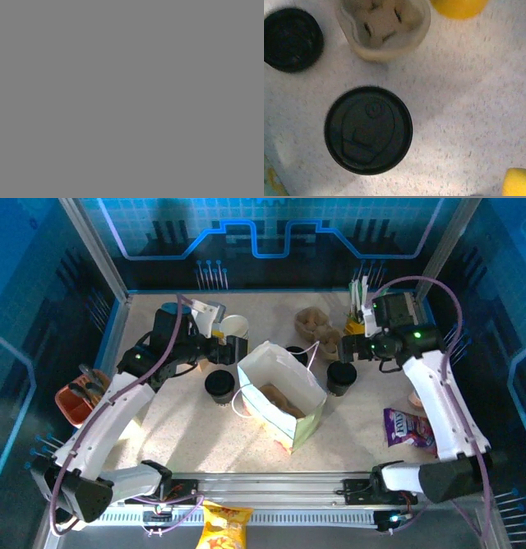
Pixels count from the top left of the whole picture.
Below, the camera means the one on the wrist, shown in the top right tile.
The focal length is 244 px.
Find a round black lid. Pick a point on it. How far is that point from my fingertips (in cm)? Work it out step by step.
Where the fingertips would meet: pixel (380, 181), depth ≈ 9.3 cm
Round black lid: pixel (368, 129), depth ≈ 23.0 cm
Ahead = object depth − fingertip depth = 23.0 − 9.3 = 13.7 cm
Right of the fingertips ≈ -1.0 cm
Down from the fingertips ≈ 0.1 cm
Straight-line distance = √(ahead² + right² + down²) = √(13.7² + (-1.0)² + 0.1²) = 13.7 cm
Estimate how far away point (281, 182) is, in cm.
34.6
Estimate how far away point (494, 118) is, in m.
0.344
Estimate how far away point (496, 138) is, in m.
0.340
